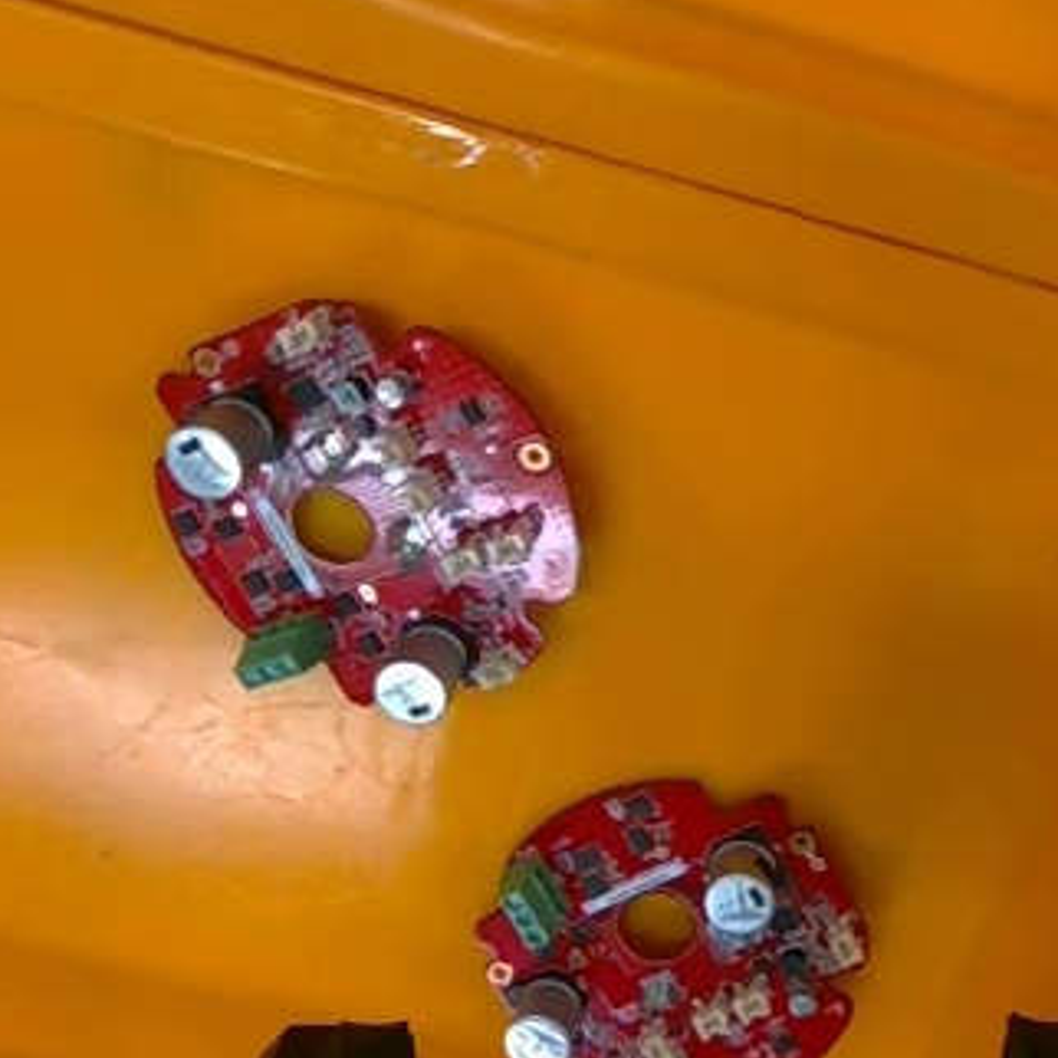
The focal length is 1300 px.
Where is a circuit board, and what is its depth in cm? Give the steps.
Position in the image: (763, 947)
Edge pixels: (502, 993), (848, 899)
Size in the image = √((848 − 502)² + (993 − 899)²) = 359 px
Physical size ≈ 9.0 cm
Distance from the camera = focal length × physical size / size in the image = 1300 × 9.0 / 359 = 32.6 cm
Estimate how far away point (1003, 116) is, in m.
0.246
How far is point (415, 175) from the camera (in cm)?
19.0
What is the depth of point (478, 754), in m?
0.303
